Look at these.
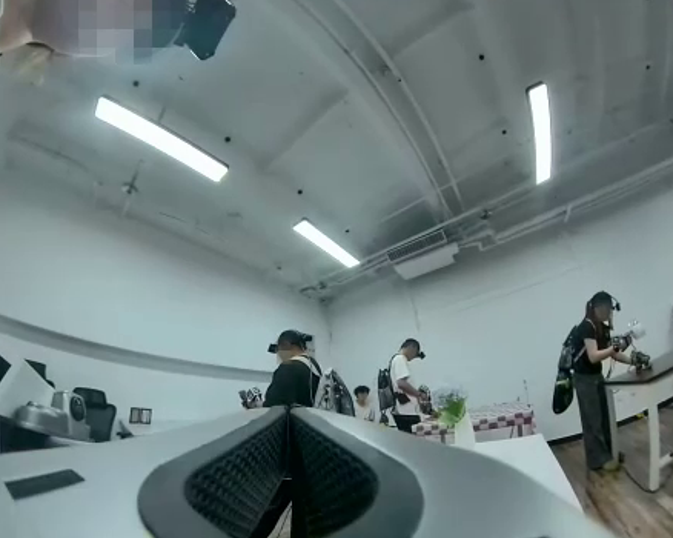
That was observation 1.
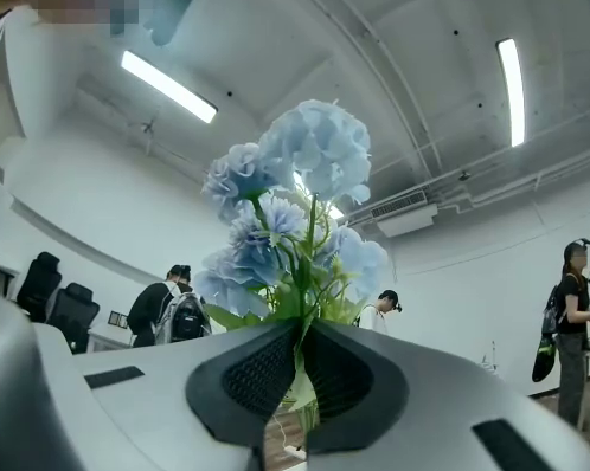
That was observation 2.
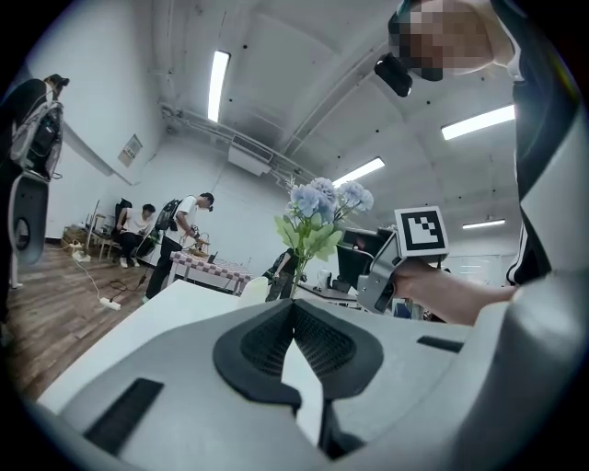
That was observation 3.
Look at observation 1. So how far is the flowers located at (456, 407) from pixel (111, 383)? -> 2.91 m
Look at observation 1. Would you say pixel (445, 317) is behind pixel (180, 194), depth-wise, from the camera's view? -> yes
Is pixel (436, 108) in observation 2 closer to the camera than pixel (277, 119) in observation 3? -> yes
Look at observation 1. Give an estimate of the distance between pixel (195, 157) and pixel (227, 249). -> 1.82 m
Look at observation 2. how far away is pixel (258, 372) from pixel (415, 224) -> 3.36 m
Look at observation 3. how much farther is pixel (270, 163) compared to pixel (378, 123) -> 1.21 m
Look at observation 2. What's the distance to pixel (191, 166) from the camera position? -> 2.56 m
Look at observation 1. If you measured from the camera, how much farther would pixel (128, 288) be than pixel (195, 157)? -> 0.34 m
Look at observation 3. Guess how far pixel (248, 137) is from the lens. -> 2.27 m
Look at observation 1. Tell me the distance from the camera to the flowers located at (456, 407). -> 0.69 m
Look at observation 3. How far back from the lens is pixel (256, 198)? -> 3.45 m
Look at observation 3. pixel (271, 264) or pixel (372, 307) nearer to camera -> pixel (372, 307)
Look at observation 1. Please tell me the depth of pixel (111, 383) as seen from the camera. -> 1.51 m
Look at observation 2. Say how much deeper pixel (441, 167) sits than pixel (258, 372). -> 2.17 m
